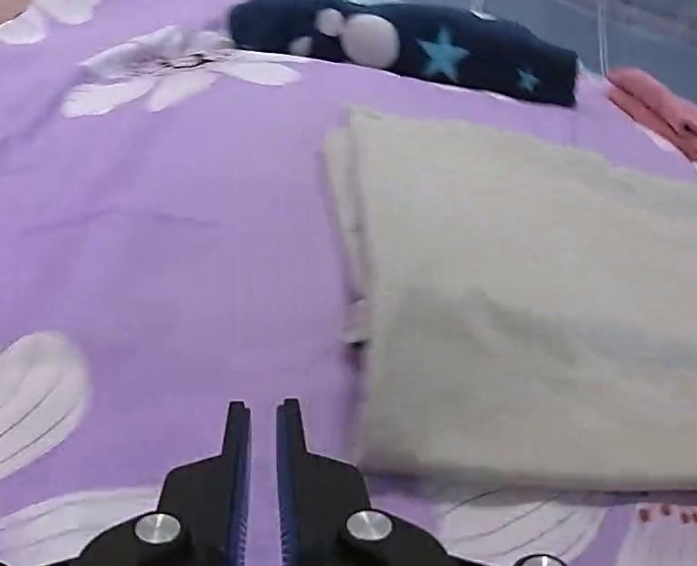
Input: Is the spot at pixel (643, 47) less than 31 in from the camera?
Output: No.
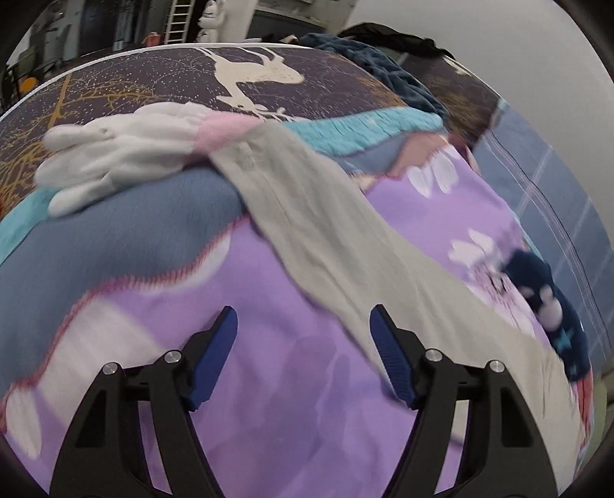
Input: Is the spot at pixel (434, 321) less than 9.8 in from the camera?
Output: Yes.
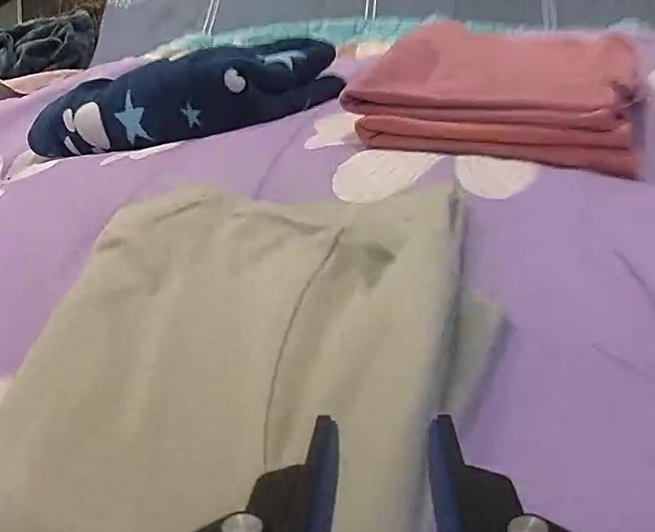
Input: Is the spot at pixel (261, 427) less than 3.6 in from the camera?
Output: No.
